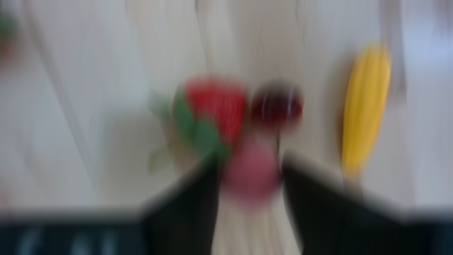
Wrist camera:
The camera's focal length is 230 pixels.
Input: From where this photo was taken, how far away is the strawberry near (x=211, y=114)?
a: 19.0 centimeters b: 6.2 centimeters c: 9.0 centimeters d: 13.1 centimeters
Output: c
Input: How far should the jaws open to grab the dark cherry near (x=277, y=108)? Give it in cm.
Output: 2.4 centimeters.
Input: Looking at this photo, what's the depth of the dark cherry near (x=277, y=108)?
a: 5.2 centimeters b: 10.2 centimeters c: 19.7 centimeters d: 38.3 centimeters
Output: b
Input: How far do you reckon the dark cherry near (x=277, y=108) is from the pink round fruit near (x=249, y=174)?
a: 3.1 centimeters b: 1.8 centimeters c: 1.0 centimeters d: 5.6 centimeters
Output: a
